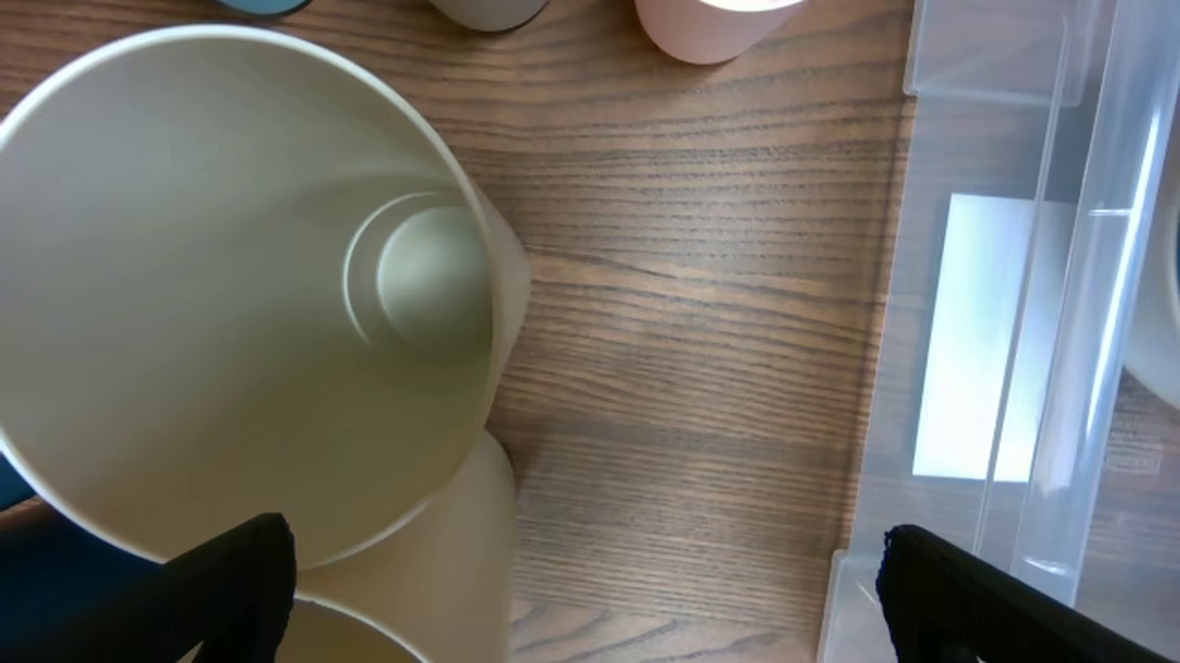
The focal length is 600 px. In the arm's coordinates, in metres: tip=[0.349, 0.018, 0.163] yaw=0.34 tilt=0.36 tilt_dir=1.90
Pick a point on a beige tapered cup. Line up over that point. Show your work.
Beige tapered cup: pixel (264, 266)
Where the gripper would land: (589, 373)
Error right in the image ≈ -0.099 m
Error up in the image ≈ 0.046 m
Image right, in the arm's axes = (cos(yaw), sin(yaw)) = (cos(0.34), sin(0.34)) = (0.943, 0.333)
Image up, in the arm's axes = (-sin(yaw), cos(yaw)) = (-0.333, 0.943)
Move = error right × image right + error up × image up = -0.099 × (0.943, 0.333) + 0.046 × (-0.333, 0.943) = (-0.109, 0.010) m
New position = tip + move = (0.349, 0.018) + (-0.109, 0.010) = (0.240, 0.028) m
Length of the move = √((-0.109)² + 0.010²) = 0.109 m
Lined up to begin with (within 0.02 m)? 0.109 ≥ 0.02, so no
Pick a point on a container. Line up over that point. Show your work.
Container: pixel (1042, 76)
Where the gripper would land: (589, 373)
Error right in the image ≈ 0.187 m
Error up in the image ≈ 0.128 m
Image right, in the arm's axes = (cos(yaw), sin(yaw)) = (cos(0.34), sin(0.34)) = (0.943, 0.333)
Image up, in the arm's axes = (-sin(yaw), cos(yaw)) = (-0.333, 0.943)
Move = error right × image right + error up × image up = 0.187 × (0.943, 0.333) + 0.128 × (-0.333, 0.943) = (0.134, 0.183) m
New position = tip + move = (0.349, 0.018) + (0.134, 0.183) = (0.483, 0.201) m
Length of the move = √(0.134² + 0.183²) = 0.227 m
Lined up to begin with (within 0.02 m)? 0.227 ≥ 0.02, so no
